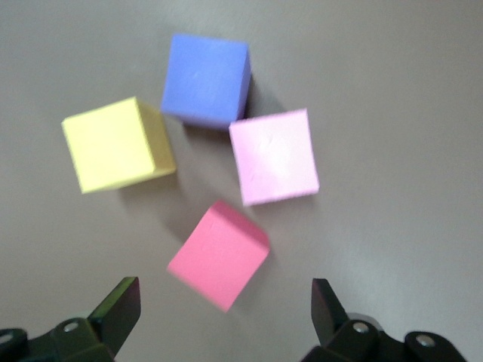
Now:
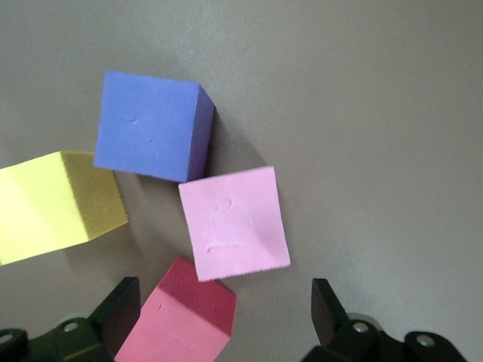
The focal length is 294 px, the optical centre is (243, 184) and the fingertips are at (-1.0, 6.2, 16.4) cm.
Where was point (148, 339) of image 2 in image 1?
[200, 253]
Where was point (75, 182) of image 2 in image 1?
[145, 124]
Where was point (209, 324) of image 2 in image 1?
[251, 241]
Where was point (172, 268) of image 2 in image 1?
[216, 204]
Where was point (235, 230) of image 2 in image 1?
[274, 162]
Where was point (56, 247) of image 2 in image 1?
[128, 177]
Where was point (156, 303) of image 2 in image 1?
[208, 222]
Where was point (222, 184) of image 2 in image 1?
[264, 124]
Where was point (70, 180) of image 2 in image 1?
[141, 121]
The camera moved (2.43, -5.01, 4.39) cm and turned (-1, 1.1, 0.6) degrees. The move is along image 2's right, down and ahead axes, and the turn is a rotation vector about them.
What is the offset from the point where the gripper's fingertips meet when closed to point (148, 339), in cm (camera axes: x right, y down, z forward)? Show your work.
Match in image 1: (200, 253)
Lens distortion: small
Without the rotation = (200, 253) rotated by (1, -1.1, -0.6) degrees = (195, 248)
Disparity in y = 248 - 339 = -91 px
Pixels from centre = 248 - 184 = 64 px
Depth = (focal length * move down - pixels from centre * move ahead) / disparity = (294 * (-5.01) - 64 * 4.39) / (-91) = (-1472.94 - 280.96) / (-91) = -1753.9 / (-91) = 19.3 cm
Right of the camera ~ -6.3 cm
Down from the camera ~ 10.4 cm
From the fingertips = (right, down, depth) - fingertips = (-6.3, 10.4, 19.3) - (-1.0, 6.2, 16.4) = (-5.3, 4.2, 2.9) cm
Between the fingers? no
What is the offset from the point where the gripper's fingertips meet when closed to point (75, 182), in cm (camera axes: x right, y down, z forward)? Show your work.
Match in image 1: (145, 124)
Lens distortion: small
Without the rotation = (145, 124) rotated by (1, -1.1, -0.6) degrees = (138, 119)
Disparity in x = 138 - 75 = 63 px
Pixels from centre = 138 - 243 = -105 px
Depth = (focal length * move right - pixels from centre * move ahead) / disparity = (294 * 2.43 - (-105) * 4.39) / 63 = (714.42 - (-460.95)) / 63 = 1175.37 / 63 = 18.7 cm
Right of the camera = (x - centre x) * depth / focal length = (75 - 243) * 18.7 / 294 = -10.7 cm
Down from the camera = (y - centre y) * depth / focal length = (182 - 184) * 18.7 / 294 = -0.1 cm
From the fingertips = (right, down, depth) - fingertips = (-10.7, -0.1, 18.7) - (-1.0, 6.2, 16.4) = (-9.7, -6.3, 2.3) cm
Between the fingers? no
